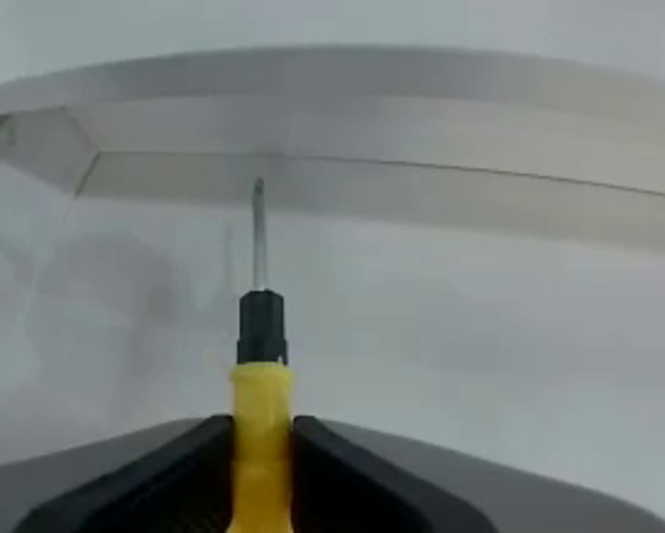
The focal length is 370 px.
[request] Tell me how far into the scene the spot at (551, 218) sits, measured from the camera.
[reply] About 0.188 m from the camera.
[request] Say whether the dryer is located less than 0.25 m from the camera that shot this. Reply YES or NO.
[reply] This photo doesn't show any dryer.
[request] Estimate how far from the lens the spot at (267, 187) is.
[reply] Around 0.203 m.
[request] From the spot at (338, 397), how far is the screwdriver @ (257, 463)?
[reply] I'd say 0.063 m.
